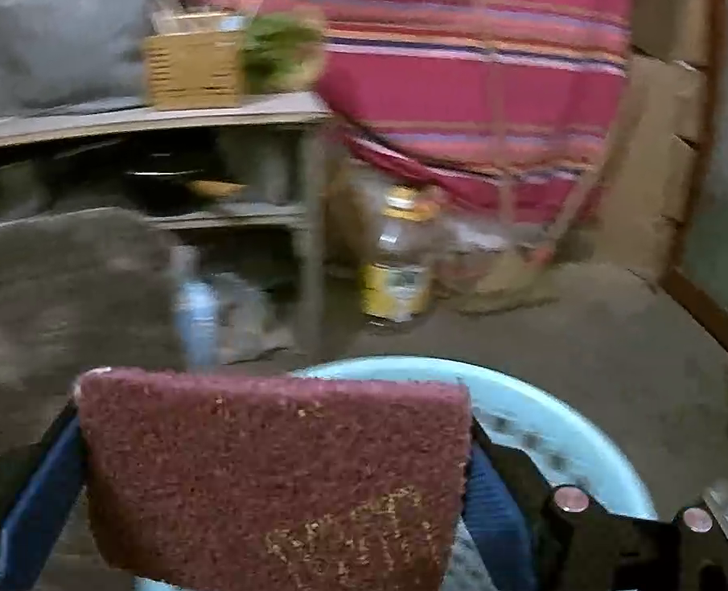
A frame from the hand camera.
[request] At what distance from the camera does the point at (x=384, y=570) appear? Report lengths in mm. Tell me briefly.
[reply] 92 mm or so.
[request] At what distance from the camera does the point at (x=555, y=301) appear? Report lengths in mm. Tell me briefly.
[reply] 1356 mm or so.
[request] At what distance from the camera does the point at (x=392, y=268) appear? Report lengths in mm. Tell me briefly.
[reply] 1110 mm or so.
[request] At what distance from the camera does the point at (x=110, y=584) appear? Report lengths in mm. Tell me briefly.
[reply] 168 mm or so.
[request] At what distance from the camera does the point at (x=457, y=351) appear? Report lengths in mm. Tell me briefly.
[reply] 1143 mm or so.
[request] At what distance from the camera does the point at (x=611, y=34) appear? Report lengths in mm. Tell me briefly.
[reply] 1183 mm or so.
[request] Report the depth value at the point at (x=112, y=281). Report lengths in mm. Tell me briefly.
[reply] It's roughly 374 mm from the lens.
